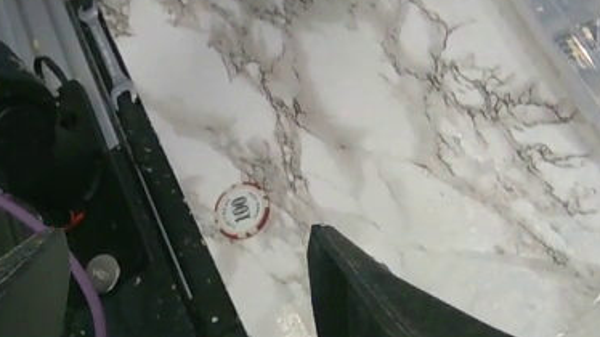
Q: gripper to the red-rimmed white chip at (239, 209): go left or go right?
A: Right.
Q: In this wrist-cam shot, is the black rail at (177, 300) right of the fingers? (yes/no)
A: No.
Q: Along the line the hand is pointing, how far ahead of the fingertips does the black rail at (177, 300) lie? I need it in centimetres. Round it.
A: 12 cm.
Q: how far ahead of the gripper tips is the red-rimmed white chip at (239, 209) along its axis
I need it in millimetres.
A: 166 mm.
